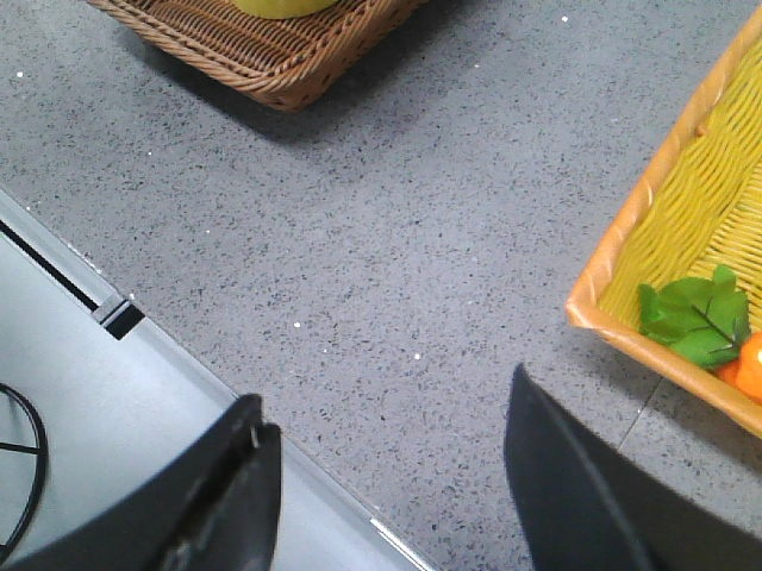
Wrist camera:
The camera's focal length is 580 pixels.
**What advance is still needed to bring the fingertips level with the green leaf at pixel (698,315) (m)? No need to be exact.**
0.15m.

**How far does the green leaf at pixel (698,315) sit to either side of the jaws (m)? No need to be exact.**
Right 0.14m.

